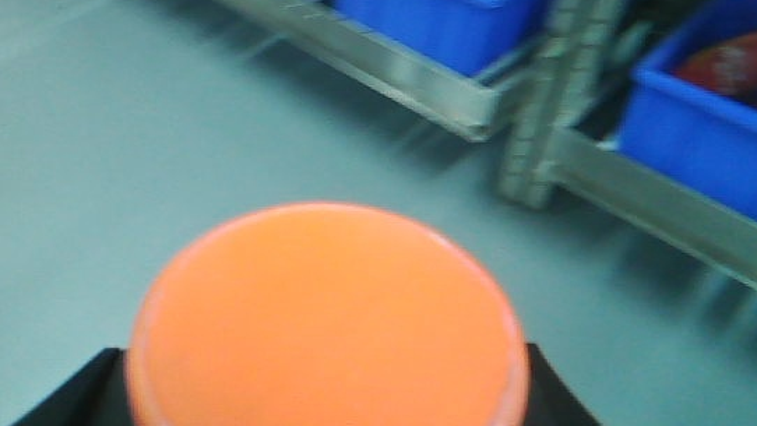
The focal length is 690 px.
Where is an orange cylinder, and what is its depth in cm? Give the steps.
Location: (327, 352)
Edges: (126, 381), (528, 381)
Apparent size = 528 − 126 = 402 px
Actual size ≈ 4.9 cm
Depth = focal length × actual size ÷ apparent size = 690 × 4.9 ÷ 402 = 8.4 cm
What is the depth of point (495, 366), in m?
0.09
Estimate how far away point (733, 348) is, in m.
1.24
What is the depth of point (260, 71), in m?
1.82
